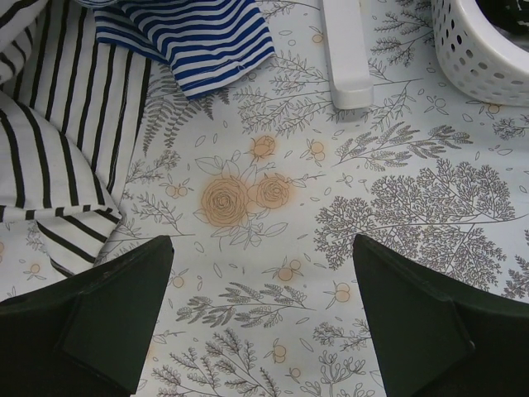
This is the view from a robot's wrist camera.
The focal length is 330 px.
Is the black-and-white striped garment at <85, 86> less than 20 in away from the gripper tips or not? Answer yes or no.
Yes.
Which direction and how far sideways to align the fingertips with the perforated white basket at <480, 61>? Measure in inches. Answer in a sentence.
In the left-right direction, the perforated white basket is displaced from the claw by 5 in right.
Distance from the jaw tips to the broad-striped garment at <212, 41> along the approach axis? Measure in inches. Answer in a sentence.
Projected onto the approach axis, the distance from the fingertips to the broad-striped garment at <212, 41> comes to 8 in.
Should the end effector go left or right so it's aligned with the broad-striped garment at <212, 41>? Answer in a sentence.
The lateral correction needed for the broad-striped garment at <212, 41> is to the left.
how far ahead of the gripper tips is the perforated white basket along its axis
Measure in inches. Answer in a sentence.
Moving straight along its axis, the tool tip reaches the level of the perforated white basket after 5 in.
